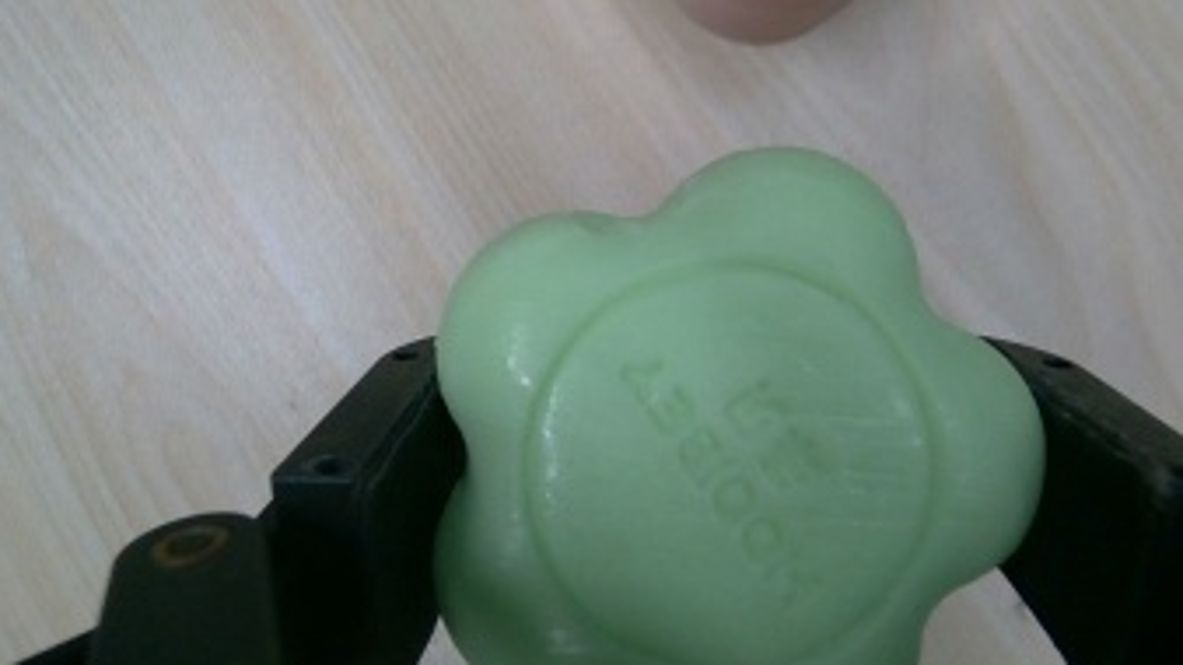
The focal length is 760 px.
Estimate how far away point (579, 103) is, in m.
0.16
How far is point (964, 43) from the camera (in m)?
0.16
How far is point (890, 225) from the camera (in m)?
0.08
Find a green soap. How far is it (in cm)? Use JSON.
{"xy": [754, 442], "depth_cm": 6.9}
